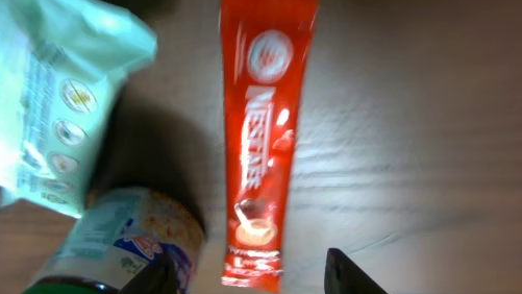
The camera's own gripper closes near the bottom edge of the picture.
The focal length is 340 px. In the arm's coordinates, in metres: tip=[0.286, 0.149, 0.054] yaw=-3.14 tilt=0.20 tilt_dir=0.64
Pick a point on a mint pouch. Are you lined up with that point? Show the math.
Mint pouch: pixel (19, 86)
Spot straight below the gripper: (267, 169)
Gap right in the picture ~ -0.088 m
Gap up in the picture ~ 0.039 m
Picture right, in the arm's axes = (cos(yaw), sin(yaw)) = (cos(-3.14), sin(-3.14)) = (-1.000, -0.002)
Picture up, in the arm's axes = (-sin(yaw), cos(yaw)) = (0.002, -1.000)
Move = gap right * picture right + gap up * picture up = -0.088 * (-1.000, -0.002) + 0.039 * (0.002, -1.000) = (0.088, -0.039) m
New position = tip + move = (0.286, 0.149) + (0.088, -0.039) = (0.374, 0.110) m
Length of the move = sqrt(0.088**2 + (-0.039)**2) = 0.096 m
Lined up (within 0.02 m)? 0.096 >= 0.02, so no
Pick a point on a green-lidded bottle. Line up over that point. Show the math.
Green-lidded bottle: pixel (113, 263)
Spot straight below the gripper: (267, 169)
Gap right in the picture ~ -0.055 m
Gap up in the picture ~ -0.024 m
Picture right, in the arm's axes = (cos(yaw), sin(yaw)) = (cos(-3.14), sin(-3.14)) = (-1.000, -0.002)
Picture up, in the arm's axes = (-sin(yaw), cos(yaw)) = (0.002, -1.000)
Move = gap right * picture right + gap up * picture up = -0.055 * (-1.000, -0.002) + (-0.024) * (0.002, -1.000) = (0.055, 0.024) m
New position = tip + move = (0.286, 0.149) + (0.055, 0.024) = (0.341, 0.173) m
Length of the move = sqrt(0.055**2 + 0.024**2) = 0.060 m
Already lined up (within 0.02 m)? 0.060 >= 0.02, so no
